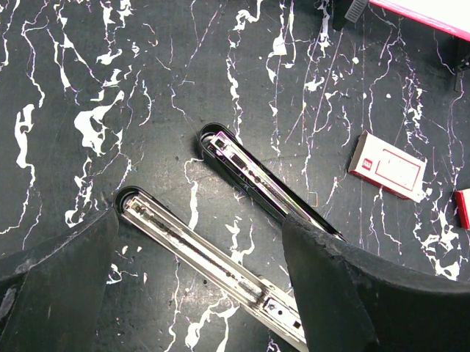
Camera distance of the white box @ x=383, y=165 in centimetres?
about 29.6cm

Guess the length of the white box @ x=383, y=165. [centimetres]
about 7.2cm

